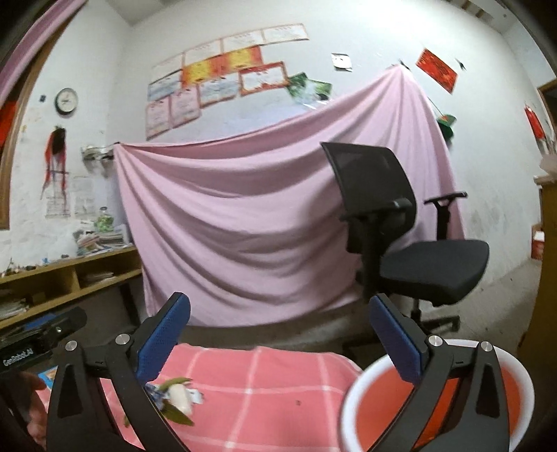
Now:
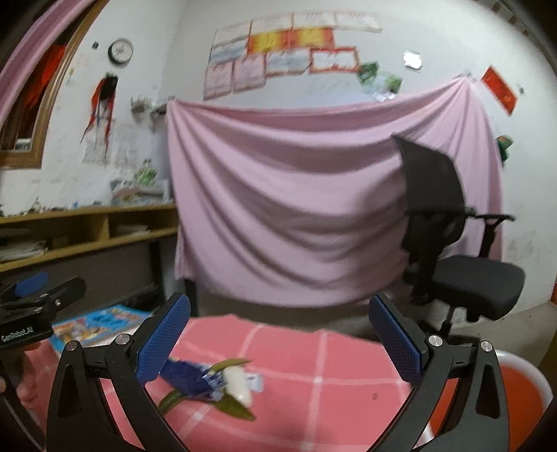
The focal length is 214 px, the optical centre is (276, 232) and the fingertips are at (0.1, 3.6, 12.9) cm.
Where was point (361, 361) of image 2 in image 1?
[289, 371]
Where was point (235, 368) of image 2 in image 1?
[178, 386]
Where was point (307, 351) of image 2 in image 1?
[241, 367]
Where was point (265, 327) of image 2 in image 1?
[207, 350]
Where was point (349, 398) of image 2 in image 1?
[274, 406]
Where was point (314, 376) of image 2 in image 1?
[246, 388]
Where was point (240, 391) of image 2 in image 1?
[182, 403]
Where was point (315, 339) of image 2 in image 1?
[249, 356]
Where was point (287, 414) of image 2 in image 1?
[219, 420]
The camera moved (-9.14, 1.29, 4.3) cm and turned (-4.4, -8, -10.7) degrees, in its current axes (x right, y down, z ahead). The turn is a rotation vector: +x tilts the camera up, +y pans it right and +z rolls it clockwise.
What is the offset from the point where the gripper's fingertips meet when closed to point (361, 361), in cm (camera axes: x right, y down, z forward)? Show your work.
Match in image 1: (289, 371)
Lens distortion: too large to triangulate
Depth ≈ 23.0 cm
Right of the camera ≈ 11.2 cm
Down from the camera ≈ 17.1 cm
Offset = (right, down, depth) - fingertips = (11.2, 17.1, 23.0) - (0.1, 3.6, 12.9) = (11.1, 13.5, 10.1) cm
Between the fingers? no
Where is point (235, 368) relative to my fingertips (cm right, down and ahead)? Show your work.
Match in image 1: (178, 386)
Lens distortion: too large to triangulate
Depth ≈ 19.8 cm
Right of the camera ≈ -4.6 cm
Down from the camera ≈ 15.1 cm
Offset = (right, down, depth) - fingertips = (-4.6, 15.1, 19.8) - (0.1, 3.6, 12.9) = (-4.7, 11.5, 6.9) cm
Between the fingers? no
